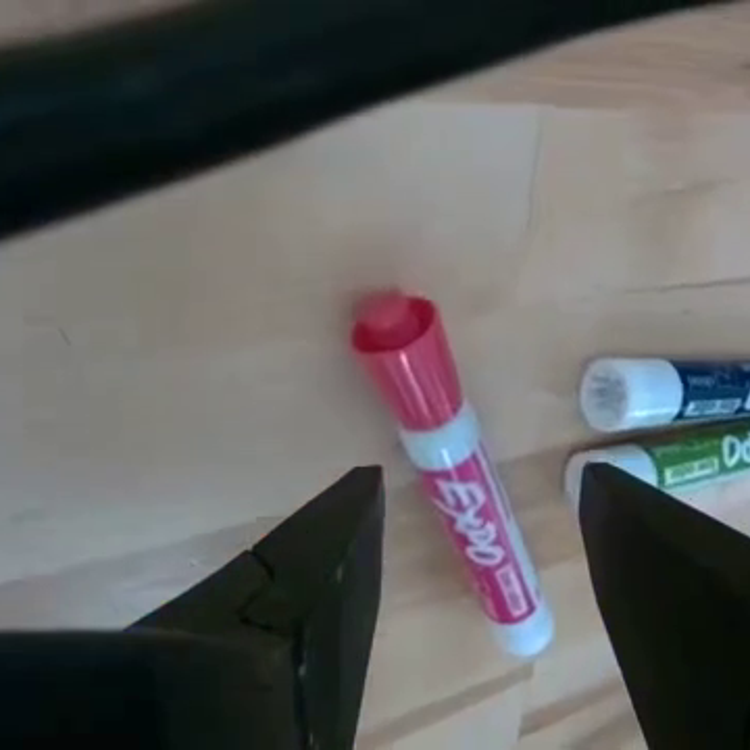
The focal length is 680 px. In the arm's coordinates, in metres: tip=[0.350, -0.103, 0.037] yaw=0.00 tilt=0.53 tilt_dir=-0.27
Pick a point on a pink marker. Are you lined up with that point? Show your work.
Pink marker: pixel (403, 346)
Where the gripper would land: (395, 409)
Gap right in the image ≈ 0.001 m
Gap up in the image ≈ 0.014 m
Image right, in the arm's axes = (cos(yaw), sin(yaw)) = (cos(0.00), sin(0.00)) = (1.000, 0.000)
Image up, in the arm's axes = (-sin(yaw), cos(yaw)) = (0.000, 1.000)
Move = gap right × image right + gap up × image up = 0.001 × (1.000, 0.000) + 0.014 × (0.000, 1.000) = (0.001, 0.014) m
New position = tip + move = (0.350, -0.103) + (0.001, 0.014) = (0.351, -0.089) m
Distance to move = √(0.001² + 0.014²) = 0.014 m
Lined up (within 0.02 m)? 0.014 < 0.02, so yes
